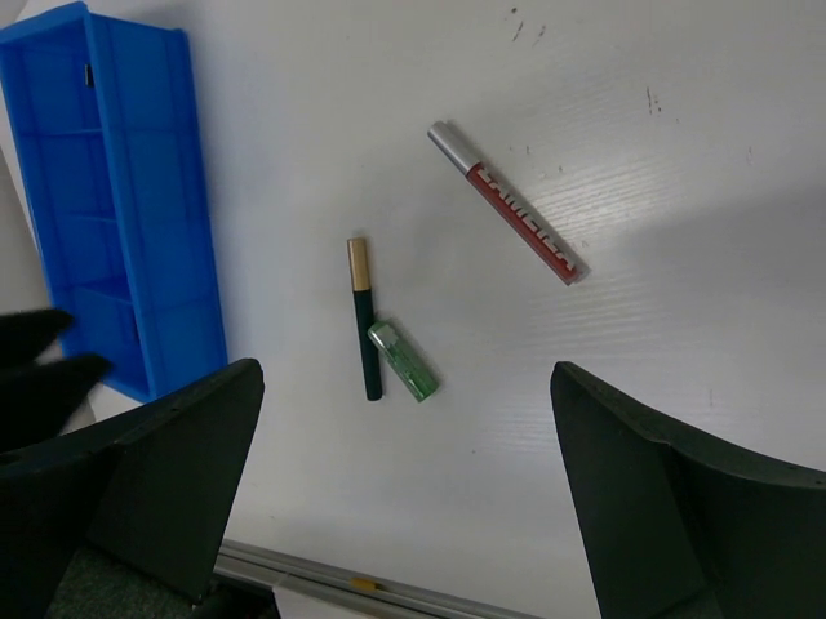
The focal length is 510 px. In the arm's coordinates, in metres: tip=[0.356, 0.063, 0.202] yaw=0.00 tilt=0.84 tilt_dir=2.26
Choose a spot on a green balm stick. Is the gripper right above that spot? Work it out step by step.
Green balm stick: pixel (403, 357)
Going straight down, the gripper lands at: (600, 273)
Offset right in the picture ≈ -0.136 m
Offset up in the picture ≈ -0.077 m
Picture right, in the arm's axes = (cos(yaw), sin(yaw)) = (cos(0.00), sin(0.00)) = (1.000, 0.000)
Picture up, in the arm's axes = (-sin(yaw), cos(yaw)) = (0.000, 1.000)
Move = offset right * picture right + offset up * picture up = -0.136 * (1.000, 0.000) + (-0.077) * (0.000, 1.000) = (-0.136, -0.077) m
Target = tip + move = (0.356, 0.063) + (-0.136, -0.077) = (0.220, -0.014) m
Distance to move = sqrt((-0.136)^2 + (-0.077)^2) = 0.156 m
Lined up (within 0.02 m)? 0.156 >= 0.02, so no
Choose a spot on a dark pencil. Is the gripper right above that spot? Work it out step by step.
Dark pencil: pixel (356, 245)
Going straight down, the gripper lands at: (600, 273)
Offset right in the picture ≈ -0.179 m
Offset up in the picture ≈ 0.003 m
Picture right, in the arm's axes = (cos(yaw), sin(yaw)) = (cos(0.00), sin(0.00)) = (1.000, 0.000)
Picture up, in the arm's axes = (-sin(yaw), cos(yaw)) = (0.000, 1.000)
Move = offset right * picture right + offset up * picture up = -0.179 * (1.000, 0.000) + 0.003 * (0.000, 1.000) = (-0.179, 0.003) m
Target = tip + move = (0.356, 0.063) + (-0.179, 0.003) = (0.177, 0.066) m
Distance to move = sqrt((-0.179)^2 + 0.003^2) = 0.179 m
Lined up (within 0.02 m)? 0.179 >= 0.02, so no
